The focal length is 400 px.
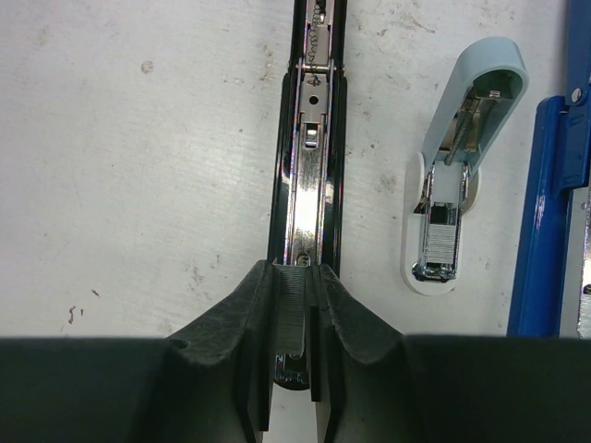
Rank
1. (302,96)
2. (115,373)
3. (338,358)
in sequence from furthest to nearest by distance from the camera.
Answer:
(302,96) → (338,358) → (115,373)

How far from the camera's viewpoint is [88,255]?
202 mm

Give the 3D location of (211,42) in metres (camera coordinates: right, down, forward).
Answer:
(-0.043, -0.091, 0.204)

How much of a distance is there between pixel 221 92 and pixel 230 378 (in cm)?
17.5

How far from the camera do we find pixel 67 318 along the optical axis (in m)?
0.201

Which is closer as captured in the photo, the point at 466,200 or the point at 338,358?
the point at 338,358

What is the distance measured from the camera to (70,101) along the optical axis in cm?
20.5

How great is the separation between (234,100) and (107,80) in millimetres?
66

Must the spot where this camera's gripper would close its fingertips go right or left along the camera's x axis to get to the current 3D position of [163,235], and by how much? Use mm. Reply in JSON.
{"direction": "left", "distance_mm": 64}

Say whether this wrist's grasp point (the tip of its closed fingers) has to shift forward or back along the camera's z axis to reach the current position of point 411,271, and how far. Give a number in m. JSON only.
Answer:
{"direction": "forward", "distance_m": 0.038}

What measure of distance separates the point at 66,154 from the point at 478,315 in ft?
0.727

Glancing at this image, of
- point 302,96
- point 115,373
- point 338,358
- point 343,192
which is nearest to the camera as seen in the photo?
point 115,373

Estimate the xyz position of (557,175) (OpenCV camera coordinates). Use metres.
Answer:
(0.121, -0.021, 0.182)

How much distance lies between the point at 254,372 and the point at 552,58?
8.42 inches

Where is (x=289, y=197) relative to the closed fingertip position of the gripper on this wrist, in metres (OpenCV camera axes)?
(-0.001, -0.028, 0.021)

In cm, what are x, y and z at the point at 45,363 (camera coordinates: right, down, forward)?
(-2.0, 1.1, 3.2)

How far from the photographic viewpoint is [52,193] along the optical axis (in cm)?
20.3

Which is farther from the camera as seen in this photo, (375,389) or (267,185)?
(267,185)

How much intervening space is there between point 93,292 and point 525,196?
22.0 cm

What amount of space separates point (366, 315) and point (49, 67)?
0.209 m

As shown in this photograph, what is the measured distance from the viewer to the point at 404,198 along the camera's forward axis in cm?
19.7

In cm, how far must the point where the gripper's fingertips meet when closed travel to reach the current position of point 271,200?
5.1

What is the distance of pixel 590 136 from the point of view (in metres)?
0.169

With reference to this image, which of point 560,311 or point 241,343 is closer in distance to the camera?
point 241,343

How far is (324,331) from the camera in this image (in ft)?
0.276

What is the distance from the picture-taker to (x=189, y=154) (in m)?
0.202

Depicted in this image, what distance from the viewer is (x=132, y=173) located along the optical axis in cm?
20.3
